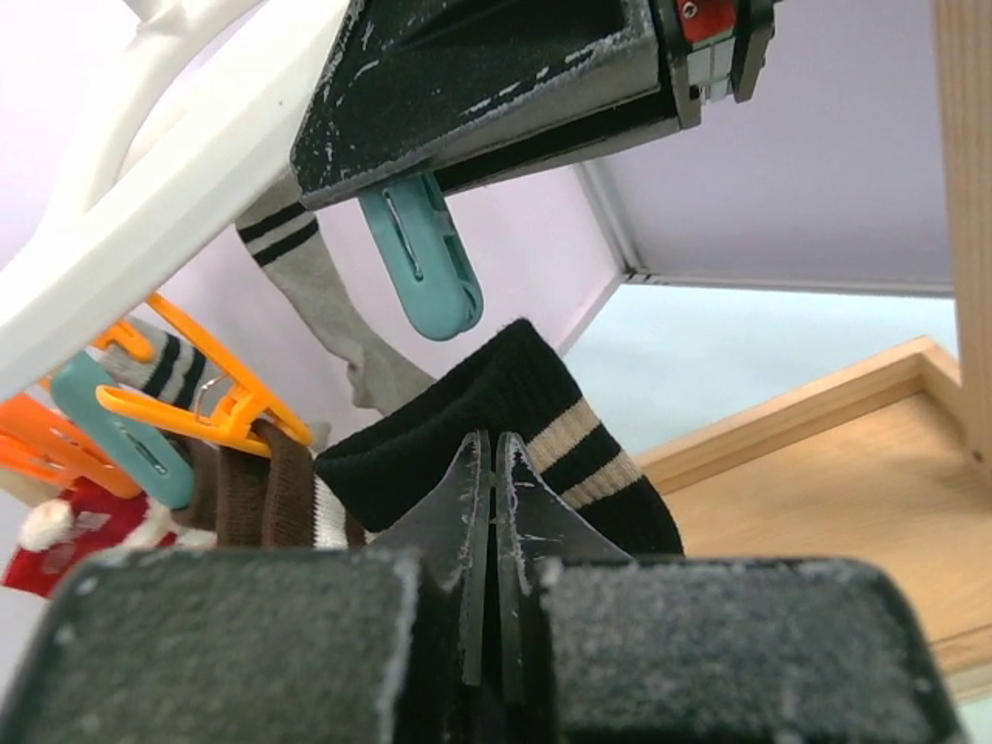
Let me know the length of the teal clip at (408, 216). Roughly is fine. 0.04 metres
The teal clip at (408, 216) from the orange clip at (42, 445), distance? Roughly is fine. 0.20 metres
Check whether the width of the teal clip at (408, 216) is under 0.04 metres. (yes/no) Yes
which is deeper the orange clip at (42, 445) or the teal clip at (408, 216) The orange clip
